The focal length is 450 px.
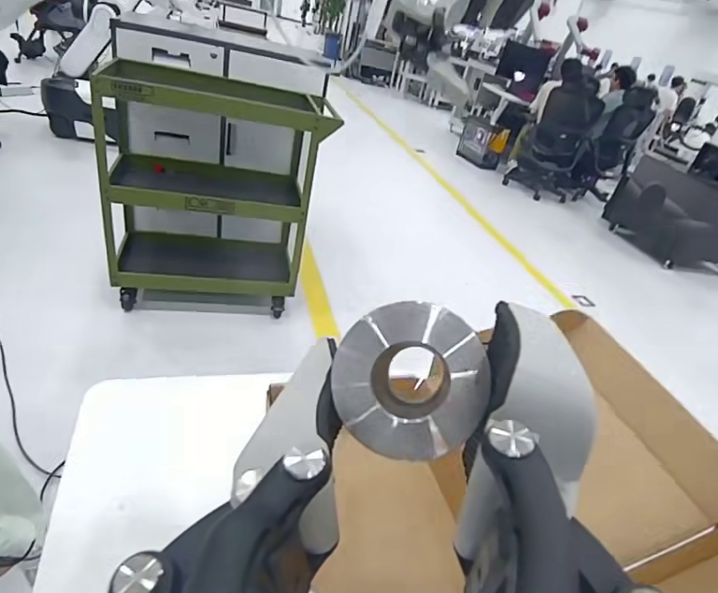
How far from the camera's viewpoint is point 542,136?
11.668 feet

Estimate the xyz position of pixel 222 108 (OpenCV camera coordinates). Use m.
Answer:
(-0.389, -0.526, 1.318)

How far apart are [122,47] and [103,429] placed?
140.6 cm

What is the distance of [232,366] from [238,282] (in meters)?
0.33

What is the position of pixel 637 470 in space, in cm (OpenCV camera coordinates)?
(31.2, 19.4, 45.8)

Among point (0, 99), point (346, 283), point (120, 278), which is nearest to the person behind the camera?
point (120, 278)

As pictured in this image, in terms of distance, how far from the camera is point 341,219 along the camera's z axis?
99.87 inches

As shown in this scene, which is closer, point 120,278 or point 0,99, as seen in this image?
point 120,278

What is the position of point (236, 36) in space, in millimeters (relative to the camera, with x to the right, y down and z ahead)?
(-433, -908, 1652)

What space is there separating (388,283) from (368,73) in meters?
4.50

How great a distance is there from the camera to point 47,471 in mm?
1062

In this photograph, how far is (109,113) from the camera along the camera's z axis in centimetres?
162.7

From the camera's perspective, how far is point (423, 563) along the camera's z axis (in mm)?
453

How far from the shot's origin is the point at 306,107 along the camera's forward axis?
155.3 cm

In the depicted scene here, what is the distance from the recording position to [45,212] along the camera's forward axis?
6.680ft

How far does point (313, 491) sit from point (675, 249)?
357.4cm

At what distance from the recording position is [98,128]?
1.33m

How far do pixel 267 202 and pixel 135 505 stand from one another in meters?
1.22

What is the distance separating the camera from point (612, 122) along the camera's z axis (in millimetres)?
3575

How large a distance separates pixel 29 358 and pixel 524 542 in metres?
1.64

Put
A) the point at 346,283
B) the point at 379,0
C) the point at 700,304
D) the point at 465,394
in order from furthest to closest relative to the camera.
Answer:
the point at 700,304 > the point at 346,283 > the point at 379,0 > the point at 465,394

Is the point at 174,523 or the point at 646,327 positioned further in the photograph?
the point at 646,327

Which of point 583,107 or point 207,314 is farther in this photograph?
point 583,107
